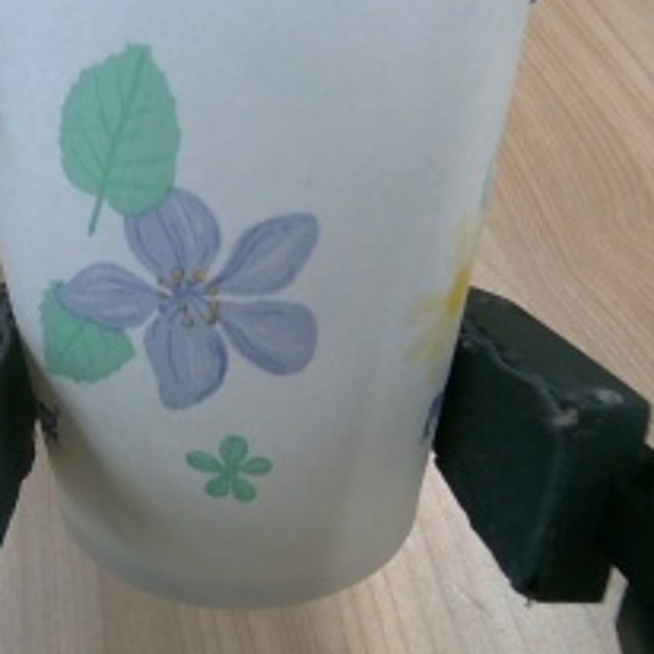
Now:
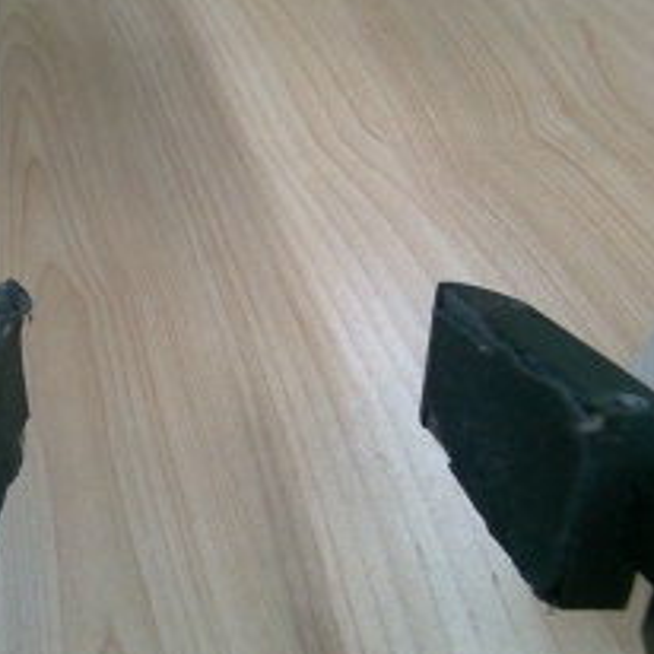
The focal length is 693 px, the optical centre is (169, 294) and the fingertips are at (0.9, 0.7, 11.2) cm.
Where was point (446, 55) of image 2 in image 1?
[553, 122]
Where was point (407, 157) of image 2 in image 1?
[510, 240]
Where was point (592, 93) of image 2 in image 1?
out of view
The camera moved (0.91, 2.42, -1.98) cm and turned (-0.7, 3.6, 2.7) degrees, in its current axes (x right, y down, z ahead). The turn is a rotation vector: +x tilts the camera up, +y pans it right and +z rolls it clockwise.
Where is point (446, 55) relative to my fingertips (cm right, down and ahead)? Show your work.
Same point in image 1: (553, 122)
Lens distortion: small
With the camera's turn undone = (553, 122) rotated by (0.7, -3.6, -2.7) degrees = (491, 102)
Disparity in y = 102 − 55 = 47 px
Pixels from centre = 102 − 294 = -192 px
Depth = (focal length × move down − pixels from centre × move ahead) ÷ disparity = (693 × 2.42 − (-192) × (-1.98)) ÷ 47 = (1677.06 − 380.16) ÷ 47 = 1296.9 ÷ 47 = 27.6 cm
Right of the camera = (x − centre x) × depth ÷ focal length = (446 − 169) × 27.6 ÷ 693 = 11.0 cm
Down from the camera = (y − centre y) × depth ÷ focal length = (55 − 294) × 27.6 ÷ 693 = -9.5 cm
From the fingertips = (right, down, depth) − fingertips = (11.0, -9.5, 27.6) − (0.9, 0.7, 11.2) = (10.1, -10.2, 16.4) cm
Would closing now pinch that exact spot? no
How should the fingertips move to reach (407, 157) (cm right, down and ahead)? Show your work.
Same point in image 1: (510, 240)
Lens distortion: small
With the camera's turn undone = (510, 240) rotated by (0.7, -3.6, -2.7) degrees = (455, 219)
Disparity in y = 219 − 157 = 62 px
Pixels from centre = 219 − 294 = -75 px
Depth = (focal length × move down − pixels from centre × move ahead) ÷ disparity = (693 × 2.42 − (-75) × (-1.98)) ÷ 62 = (1677.06 − 148.5) ÷ 62 = 1528.56 ÷ 62 = 24.7 cm
Right of the camera = (x − centre x) × depth ÷ focal length = (407 − 169) × 24.7 ÷ 693 = 8.5 cm
Down from the camera = (y − centre y) × depth ÷ focal length = (157 − 294) × 24.7 ÷ 693 = -4.9 cm
From the fingertips = (right, down, depth) − fingertips = (8.5, -4.9, 24.7) − (0.9, 0.7, 11.2) = (7.6, -5.6, 13.5) cm
Would closing now pinch that exact spot? no
